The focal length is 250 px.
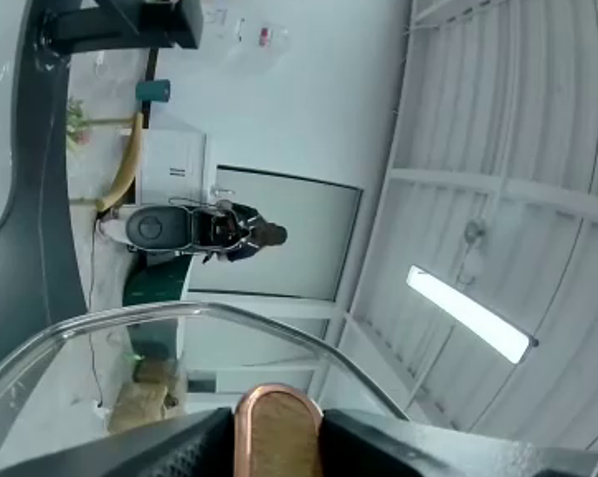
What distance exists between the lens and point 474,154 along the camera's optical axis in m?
1.990

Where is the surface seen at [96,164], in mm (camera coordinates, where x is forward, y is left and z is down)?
(1494, 1435, -609)

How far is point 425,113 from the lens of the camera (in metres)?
2.637

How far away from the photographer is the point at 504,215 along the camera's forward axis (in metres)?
1.668

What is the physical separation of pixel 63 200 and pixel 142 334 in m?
2.456

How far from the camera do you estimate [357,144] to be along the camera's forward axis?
2.959m

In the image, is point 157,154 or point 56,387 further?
point 157,154

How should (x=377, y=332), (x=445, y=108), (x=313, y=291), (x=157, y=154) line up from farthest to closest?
(x=313, y=291)
(x=377, y=332)
(x=445, y=108)
(x=157, y=154)

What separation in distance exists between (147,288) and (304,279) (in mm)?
1971

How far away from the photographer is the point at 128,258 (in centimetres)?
217.8

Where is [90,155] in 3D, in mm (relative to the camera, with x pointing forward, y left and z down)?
(1392, 1403, -640)

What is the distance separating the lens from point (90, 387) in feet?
4.099

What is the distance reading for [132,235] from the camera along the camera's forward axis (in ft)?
5.189

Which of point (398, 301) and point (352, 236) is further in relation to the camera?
point (352, 236)

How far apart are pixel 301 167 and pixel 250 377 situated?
3132mm

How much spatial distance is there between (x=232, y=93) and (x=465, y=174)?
7.509 ft

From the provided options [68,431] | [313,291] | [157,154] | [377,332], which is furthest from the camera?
[313,291]

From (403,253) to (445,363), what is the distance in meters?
1.286

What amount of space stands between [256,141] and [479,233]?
2241 mm

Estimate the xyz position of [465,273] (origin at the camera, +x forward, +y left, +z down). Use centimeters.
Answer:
(164.3, -121.0, 20.8)

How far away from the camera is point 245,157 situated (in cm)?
268.5

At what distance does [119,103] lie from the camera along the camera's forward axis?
1718mm

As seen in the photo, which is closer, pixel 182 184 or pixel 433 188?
pixel 182 184
